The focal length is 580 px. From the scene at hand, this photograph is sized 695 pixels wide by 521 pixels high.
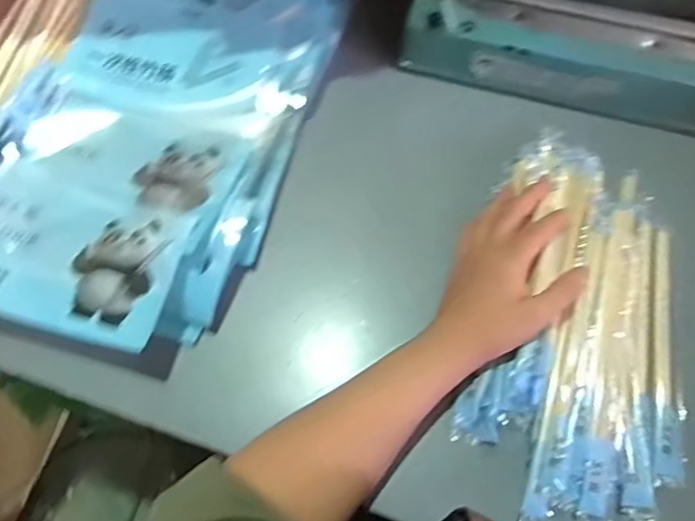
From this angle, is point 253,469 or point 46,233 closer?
point 253,469

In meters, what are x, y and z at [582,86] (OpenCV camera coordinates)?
(0.227, -0.168, 0.551)

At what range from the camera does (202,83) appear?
54.1 centimetres

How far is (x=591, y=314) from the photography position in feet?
1.512

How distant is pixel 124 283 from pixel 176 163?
0.411ft

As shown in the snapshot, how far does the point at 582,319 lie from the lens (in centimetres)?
45.7

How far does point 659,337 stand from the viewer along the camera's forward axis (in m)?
0.481

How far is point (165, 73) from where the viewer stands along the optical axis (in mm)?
546

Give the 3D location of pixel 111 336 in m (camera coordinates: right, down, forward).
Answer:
(-0.182, 0.058, 0.442)

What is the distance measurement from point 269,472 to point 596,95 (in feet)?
1.489

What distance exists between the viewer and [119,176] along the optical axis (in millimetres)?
508

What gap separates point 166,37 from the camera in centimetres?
55.6

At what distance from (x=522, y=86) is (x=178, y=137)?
0.342 meters

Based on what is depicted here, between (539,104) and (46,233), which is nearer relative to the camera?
(46,233)

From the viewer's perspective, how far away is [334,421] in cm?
39.5

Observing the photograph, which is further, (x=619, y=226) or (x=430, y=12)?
(x=430, y=12)

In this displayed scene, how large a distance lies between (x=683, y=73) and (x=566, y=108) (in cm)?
10.7

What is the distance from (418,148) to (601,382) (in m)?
0.337

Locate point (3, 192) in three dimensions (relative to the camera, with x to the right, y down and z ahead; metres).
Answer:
(-0.296, -0.059, 0.491)

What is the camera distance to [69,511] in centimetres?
98.0

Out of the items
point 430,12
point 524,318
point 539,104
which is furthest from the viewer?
point 539,104

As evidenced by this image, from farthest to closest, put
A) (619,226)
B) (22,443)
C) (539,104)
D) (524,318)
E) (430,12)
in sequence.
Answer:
(22,443) > (539,104) > (430,12) > (619,226) > (524,318)

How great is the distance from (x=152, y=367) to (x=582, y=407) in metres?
0.342
